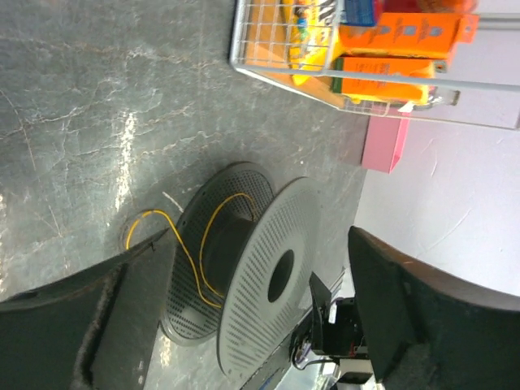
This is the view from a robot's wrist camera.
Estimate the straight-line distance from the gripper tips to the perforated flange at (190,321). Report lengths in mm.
205 millimeters

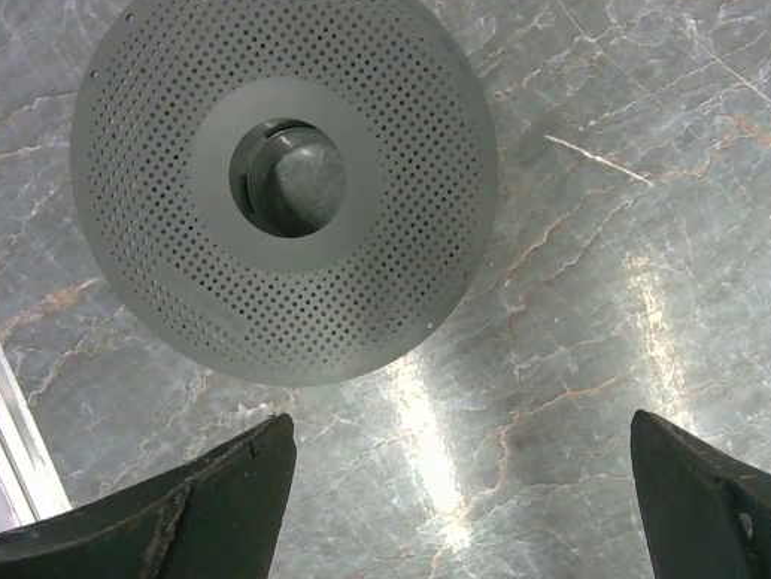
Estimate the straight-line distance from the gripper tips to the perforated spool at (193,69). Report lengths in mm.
224 millimeters

